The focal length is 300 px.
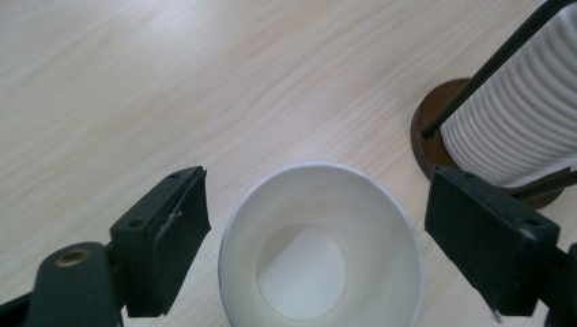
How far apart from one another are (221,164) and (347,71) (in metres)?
0.124

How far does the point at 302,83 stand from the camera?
22.8 cm

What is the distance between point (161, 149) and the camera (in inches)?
7.89

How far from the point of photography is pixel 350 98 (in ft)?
0.738

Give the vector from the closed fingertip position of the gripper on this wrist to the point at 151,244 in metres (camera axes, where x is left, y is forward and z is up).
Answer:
(0.040, -0.049, -0.010)

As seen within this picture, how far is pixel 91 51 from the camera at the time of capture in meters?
0.228

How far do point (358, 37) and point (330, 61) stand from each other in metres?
0.038

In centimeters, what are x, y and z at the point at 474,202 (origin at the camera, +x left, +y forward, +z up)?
(-4.7, 7.5, -1.0)

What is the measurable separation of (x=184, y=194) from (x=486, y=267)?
79 mm

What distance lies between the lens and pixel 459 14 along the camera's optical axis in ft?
0.884

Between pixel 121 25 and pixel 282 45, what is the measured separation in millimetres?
132

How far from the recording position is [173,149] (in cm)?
20.1

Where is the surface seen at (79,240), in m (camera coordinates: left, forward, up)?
(0.125, 0.175, -0.046)

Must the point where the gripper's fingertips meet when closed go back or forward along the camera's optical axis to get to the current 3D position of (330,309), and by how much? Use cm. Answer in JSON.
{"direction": "forward", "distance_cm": 5.5}

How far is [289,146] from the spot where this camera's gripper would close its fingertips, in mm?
95

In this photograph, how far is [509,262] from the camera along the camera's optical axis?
0.064 metres

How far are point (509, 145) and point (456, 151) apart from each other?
3.6 cm

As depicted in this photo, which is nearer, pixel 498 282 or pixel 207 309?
pixel 498 282

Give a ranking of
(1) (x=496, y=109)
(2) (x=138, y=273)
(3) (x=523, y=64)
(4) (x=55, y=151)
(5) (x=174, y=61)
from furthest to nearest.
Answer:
(5) (x=174, y=61), (4) (x=55, y=151), (1) (x=496, y=109), (3) (x=523, y=64), (2) (x=138, y=273)

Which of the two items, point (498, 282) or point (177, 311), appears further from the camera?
point (177, 311)

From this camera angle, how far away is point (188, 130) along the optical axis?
207 millimetres

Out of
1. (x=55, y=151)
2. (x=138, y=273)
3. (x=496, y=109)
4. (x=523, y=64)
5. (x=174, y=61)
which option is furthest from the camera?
(x=174, y=61)

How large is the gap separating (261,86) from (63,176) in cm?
14.6

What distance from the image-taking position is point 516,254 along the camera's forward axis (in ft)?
0.206

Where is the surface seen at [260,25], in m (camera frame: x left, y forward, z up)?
(0.024, 0.249, 0.117)

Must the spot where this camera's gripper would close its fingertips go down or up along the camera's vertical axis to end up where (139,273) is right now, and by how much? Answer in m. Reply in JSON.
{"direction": "down", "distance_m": 0.017}

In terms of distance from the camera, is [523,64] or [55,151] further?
[55,151]
